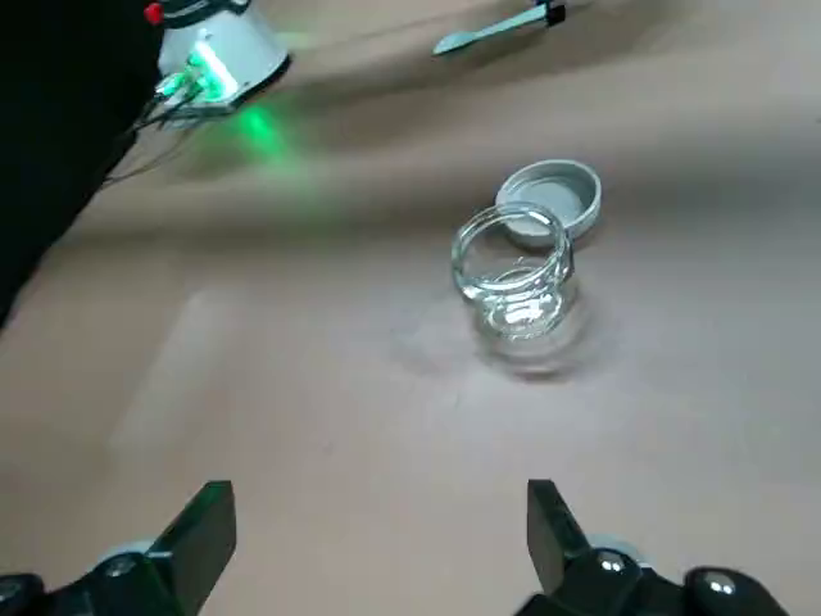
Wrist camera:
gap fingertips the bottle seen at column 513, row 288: 21.3 cm
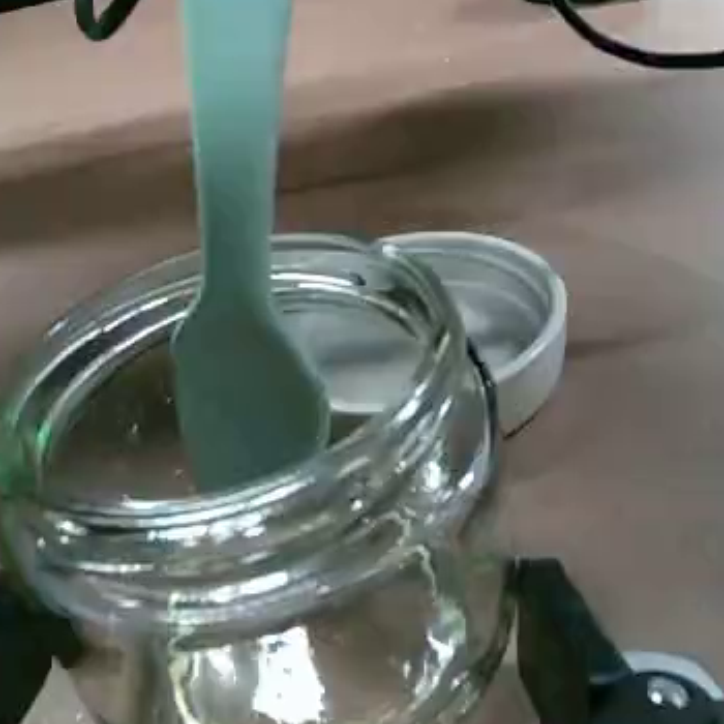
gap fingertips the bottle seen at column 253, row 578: 4.8 cm
